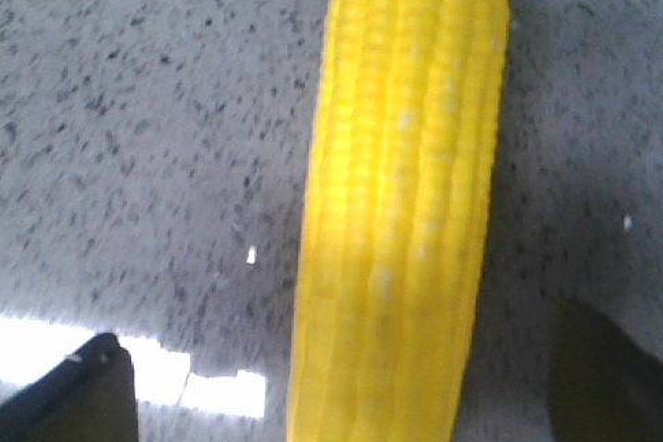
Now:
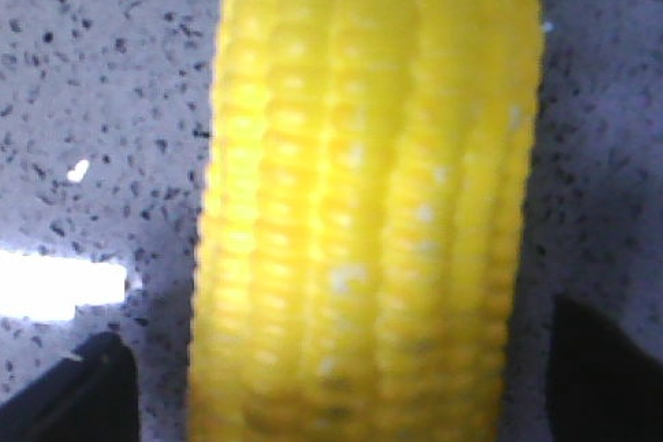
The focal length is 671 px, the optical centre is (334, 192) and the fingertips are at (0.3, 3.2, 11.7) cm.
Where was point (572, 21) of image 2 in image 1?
[529, 21]
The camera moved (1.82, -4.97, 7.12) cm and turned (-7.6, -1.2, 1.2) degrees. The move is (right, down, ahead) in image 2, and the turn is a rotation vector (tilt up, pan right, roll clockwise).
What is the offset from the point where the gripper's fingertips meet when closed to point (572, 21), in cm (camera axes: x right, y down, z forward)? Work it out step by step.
Same point in image 1: (529, 21)
Lens distortion: small
Corrected for the turn = (529, 21) rotated by (7.6, 1.2, -1.2) degrees = (549, -84)
Shift in y = -84 - 21 = -105 px
Pixels from centre = -84 - 192 = -276 px
Depth = (focal length * move down - pixels from centre * move ahead) / shift = (671 * (-4.97) - (-276) * 7.12) / (-105) = (-3334.87 - (-1965.12)) / (-105) = -1369.75 / (-105) = 13.0 cm
Right of the camera = (x - centre x) * depth / focal length = (572 - 334) * 13.0 / 671 = 4.6 cm
Down from the camera = (y - centre y) * depth / focal length = (21 - 192) * 13.0 / 671 = -3.3 cm
Offset = (right, down, depth) - fingertips = (4.6, -3.3, 13.0) - (0.3, 3.2, 11.7) = (4.3, -6.5, 1.3) cm
Between the fingers? no
